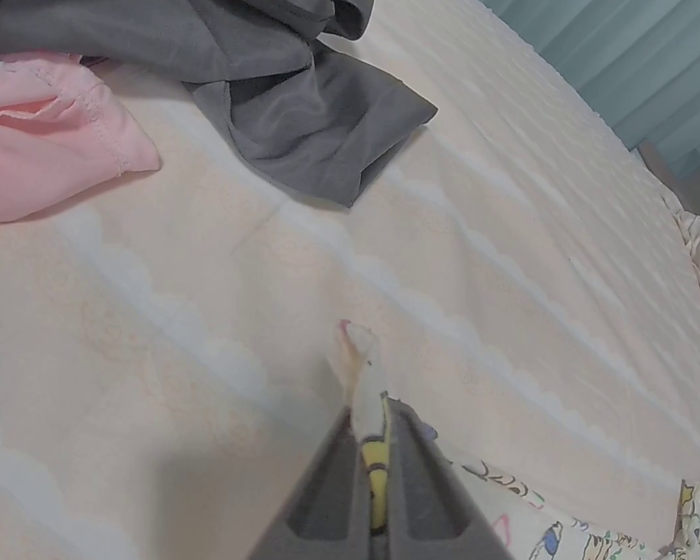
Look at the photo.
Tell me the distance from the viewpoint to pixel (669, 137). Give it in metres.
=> 0.937
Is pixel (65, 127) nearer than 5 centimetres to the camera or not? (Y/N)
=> N
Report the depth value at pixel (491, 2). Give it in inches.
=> 34.8
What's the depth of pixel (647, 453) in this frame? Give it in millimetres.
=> 226
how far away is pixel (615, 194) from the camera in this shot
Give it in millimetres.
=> 464
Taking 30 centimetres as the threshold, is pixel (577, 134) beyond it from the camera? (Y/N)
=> Y
